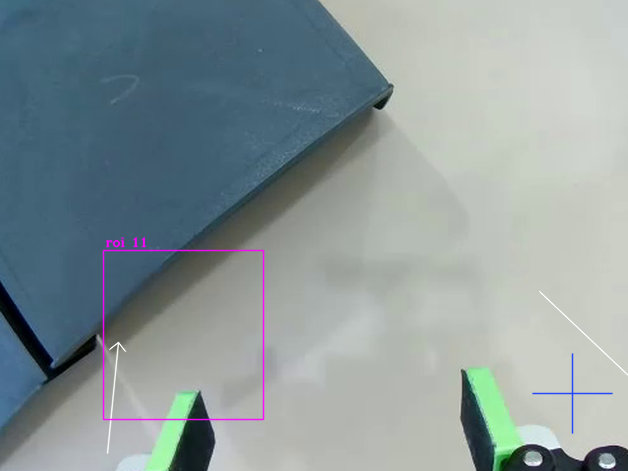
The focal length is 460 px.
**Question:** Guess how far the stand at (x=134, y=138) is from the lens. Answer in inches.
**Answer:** About 7.9 inches

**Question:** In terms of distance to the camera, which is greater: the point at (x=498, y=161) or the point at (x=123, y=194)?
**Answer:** The point at (x=498, y=161)

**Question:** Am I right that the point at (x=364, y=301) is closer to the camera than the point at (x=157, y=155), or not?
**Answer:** No

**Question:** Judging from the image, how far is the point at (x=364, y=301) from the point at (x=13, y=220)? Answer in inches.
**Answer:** About 7.5 inches

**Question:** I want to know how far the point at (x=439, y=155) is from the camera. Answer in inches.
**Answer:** About 9.7 inches

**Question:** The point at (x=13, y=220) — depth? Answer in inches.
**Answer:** About 8.0 inches

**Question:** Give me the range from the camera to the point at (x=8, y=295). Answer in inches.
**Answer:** About 8.4 inches

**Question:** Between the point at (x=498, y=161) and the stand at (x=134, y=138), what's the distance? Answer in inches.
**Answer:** About 7.4 inches

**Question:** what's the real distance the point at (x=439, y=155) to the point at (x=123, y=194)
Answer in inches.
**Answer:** About 6.5 inches

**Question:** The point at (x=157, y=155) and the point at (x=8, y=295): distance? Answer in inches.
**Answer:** About 4.7 inches

